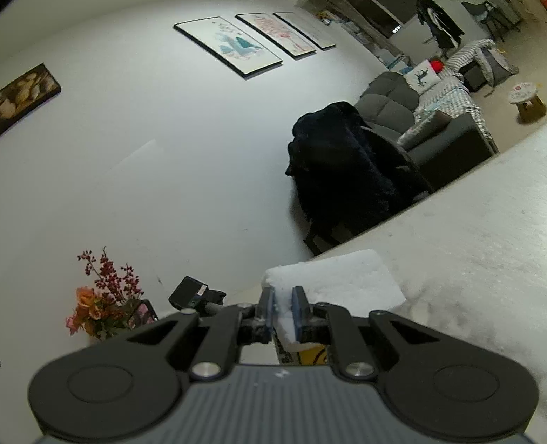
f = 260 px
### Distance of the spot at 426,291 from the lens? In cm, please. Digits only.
21.0

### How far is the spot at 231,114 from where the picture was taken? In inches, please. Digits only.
49.6

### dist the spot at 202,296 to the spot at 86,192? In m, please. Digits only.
0.617

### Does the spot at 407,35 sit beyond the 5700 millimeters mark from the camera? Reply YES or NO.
NO

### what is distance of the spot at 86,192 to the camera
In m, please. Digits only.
0.775

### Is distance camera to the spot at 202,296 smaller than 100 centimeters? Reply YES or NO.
YES

